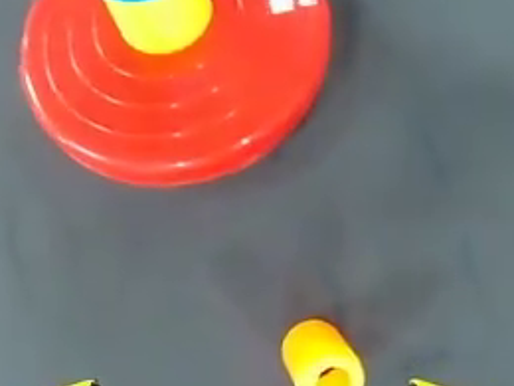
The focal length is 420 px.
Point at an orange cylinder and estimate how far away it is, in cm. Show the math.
Location: (325, 367)
Opposite edges: (291, 381), (352, 350)
Apparent span = √((352 - 291)² + (381 - 350)²) = 68 px
Physical span ≈ 2.8 cm
Depth = focal length · physical span / apparent span = 420 · 2.8 / 68 = 17.3 cm
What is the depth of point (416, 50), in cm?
21.2
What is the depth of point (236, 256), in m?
0.209
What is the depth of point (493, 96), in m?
0.213
